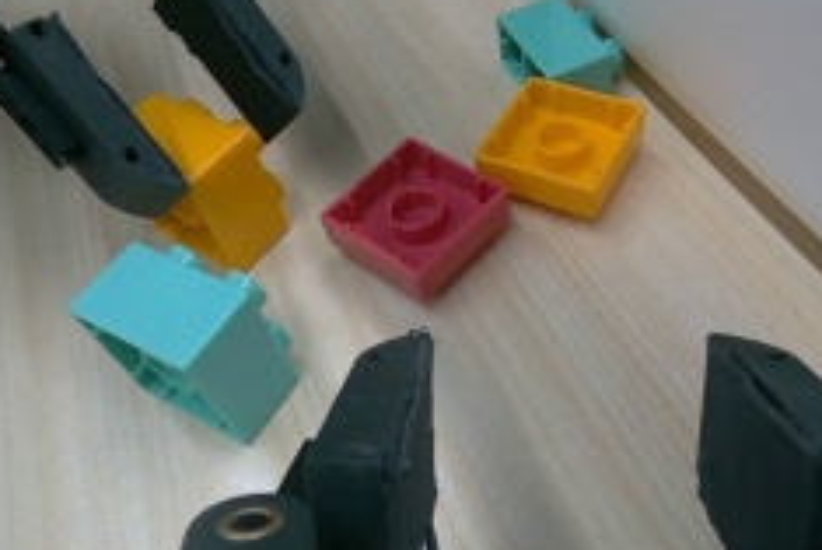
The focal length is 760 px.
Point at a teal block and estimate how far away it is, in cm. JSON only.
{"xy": [176, 320], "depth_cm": 13.9}
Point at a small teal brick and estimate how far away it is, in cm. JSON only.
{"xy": [550, 47], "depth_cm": 20.1}
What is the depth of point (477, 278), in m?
0.178
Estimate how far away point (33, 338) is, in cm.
18.1
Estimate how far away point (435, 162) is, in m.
0.184
